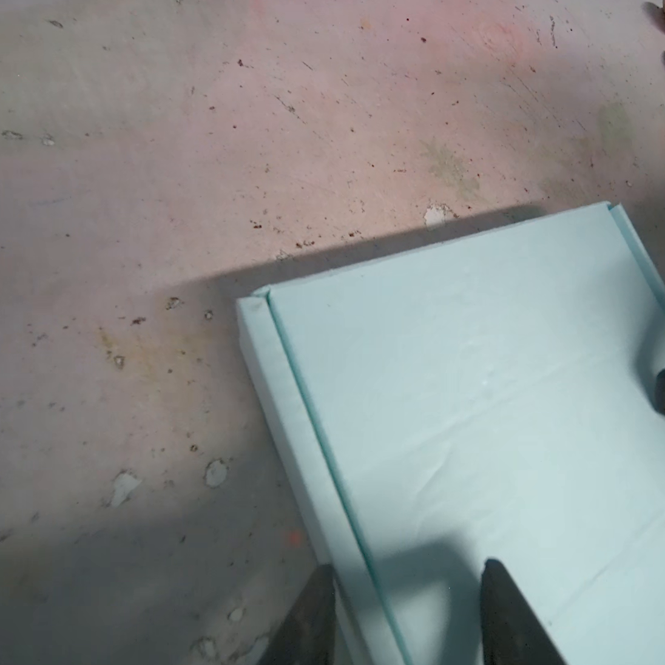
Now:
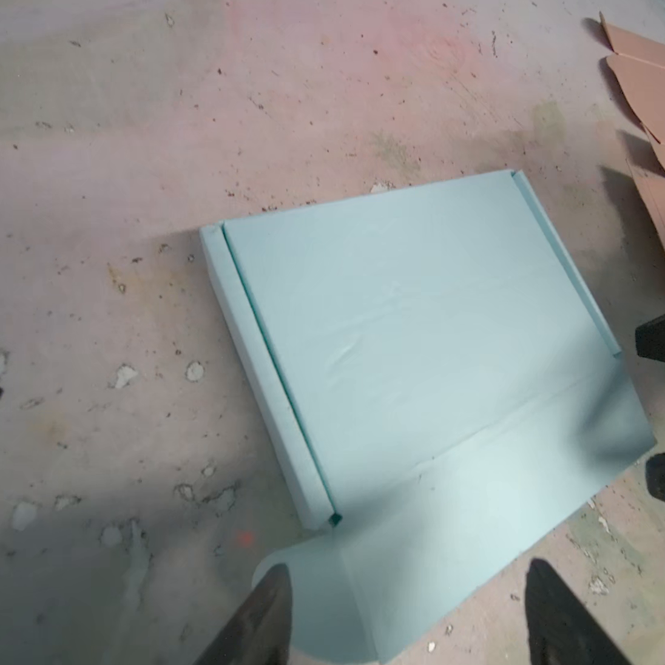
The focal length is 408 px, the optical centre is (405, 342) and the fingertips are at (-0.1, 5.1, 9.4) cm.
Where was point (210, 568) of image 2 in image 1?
out of view
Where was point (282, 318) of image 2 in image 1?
[350, 432]
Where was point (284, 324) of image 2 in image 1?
[353, 442]
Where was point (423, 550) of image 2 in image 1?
out of view
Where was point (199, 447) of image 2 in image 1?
[224, 581]
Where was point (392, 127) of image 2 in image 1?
[445, 134]
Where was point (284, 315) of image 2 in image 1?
[353, 428]
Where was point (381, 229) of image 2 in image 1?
[461, 287]
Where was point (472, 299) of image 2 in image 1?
[574, 379]
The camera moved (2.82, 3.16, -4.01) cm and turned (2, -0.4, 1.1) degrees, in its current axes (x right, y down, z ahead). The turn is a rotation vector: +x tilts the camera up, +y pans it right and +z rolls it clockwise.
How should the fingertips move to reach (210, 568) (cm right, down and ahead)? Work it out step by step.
Match in image 1: out of view, so can't triangulate
Depth: about 14.2 cm
Right of the camera: about -6.8 cm
Down from the camera: about 7.3 cm
Offset = (right, down, depth) - fingertips = (-6.8, 7.3, 14.2) - (-0.1, 5.1, 9.4) = (-6.7, 2.2, 4.8) cm
Would closing now pinch that exact spot? no
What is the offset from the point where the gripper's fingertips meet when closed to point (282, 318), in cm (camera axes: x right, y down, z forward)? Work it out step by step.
Match in image 1: (350, 432)
Lens distortion: small
Without the rotation = (350, 432) rotated by (-2, 0.4, -1.1) degrees = (354, 448)
Parallax in y = 448 - 318 = 130 px
Pixels from centre = 448 - 342 = 106 px
Depth = (focal length * move down - pixels from centre * move ahead) / parallax = (408 * 3.16 - 106 * (-4.01)) / 130 = (1289.28 - (-425.06)) / 130 = 1714.34 / 130 = 13.2 cm
Right of the camera = (x - centre x) * depth / focal length = (282 - 405) * 13.2 / 408 = -4.0 cm
Down from the camera = (y - centre y) * depth / focal length = (318 - 342) * 13.2 / 408 = -0.8 cm
Offset = (right, down, depth) - fingertips = (-4.0, -0.8, 13.2) - (-0.1, 5.1, 9.4) = (-3.9, -5.9, 3.8) cm
Would closing now pinch that exact spot? no
